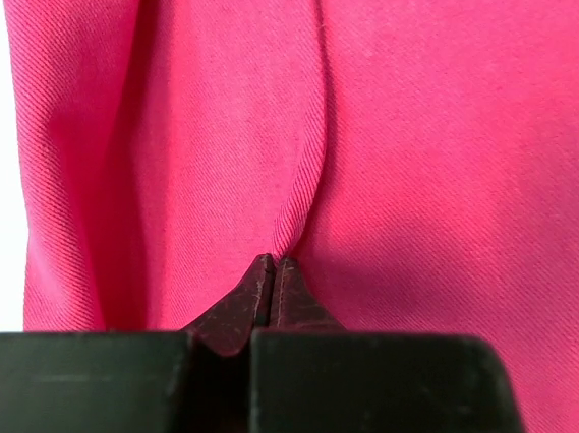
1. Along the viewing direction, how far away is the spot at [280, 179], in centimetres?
14.7
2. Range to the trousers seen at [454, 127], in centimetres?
13.5
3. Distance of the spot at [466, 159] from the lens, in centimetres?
13.4
